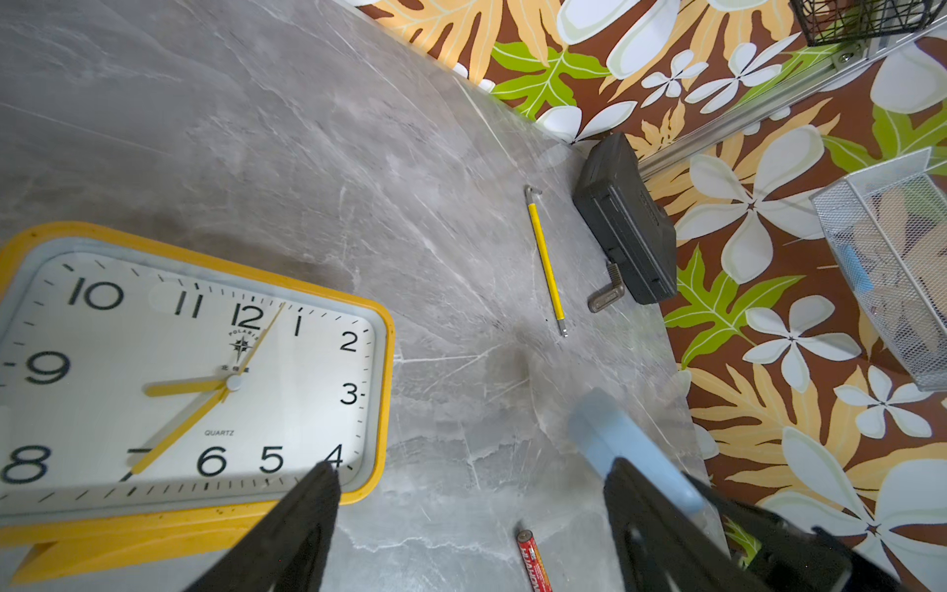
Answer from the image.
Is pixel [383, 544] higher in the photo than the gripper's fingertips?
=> No.
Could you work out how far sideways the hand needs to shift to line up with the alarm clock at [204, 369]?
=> My estimate is 116 mm to the left.
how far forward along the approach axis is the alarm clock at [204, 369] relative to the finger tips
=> Still 52 mm.
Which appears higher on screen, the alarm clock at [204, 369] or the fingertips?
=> The alarm clock at [204, 369] is higher in the picture.
